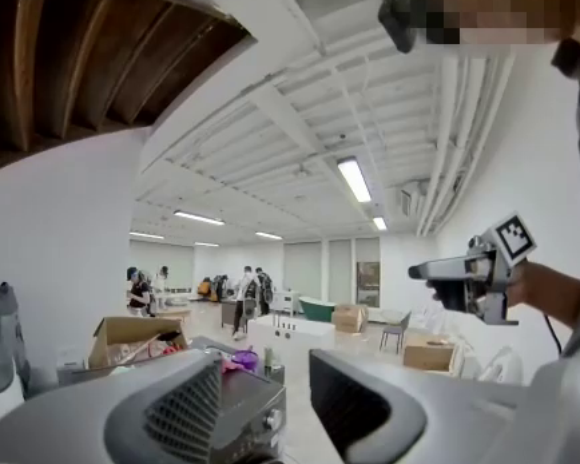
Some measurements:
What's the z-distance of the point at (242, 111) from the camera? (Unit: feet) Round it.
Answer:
5 feet.
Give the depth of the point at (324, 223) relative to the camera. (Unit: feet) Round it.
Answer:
17 feet.
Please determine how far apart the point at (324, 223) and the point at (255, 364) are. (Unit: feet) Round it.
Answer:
15 feet.
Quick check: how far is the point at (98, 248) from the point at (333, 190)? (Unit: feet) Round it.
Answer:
10 feet.
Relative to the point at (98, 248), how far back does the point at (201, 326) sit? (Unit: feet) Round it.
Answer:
10 feet.
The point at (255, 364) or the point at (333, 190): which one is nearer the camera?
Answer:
The point at (255, 364).
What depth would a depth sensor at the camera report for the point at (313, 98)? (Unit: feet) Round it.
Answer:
5 feet.
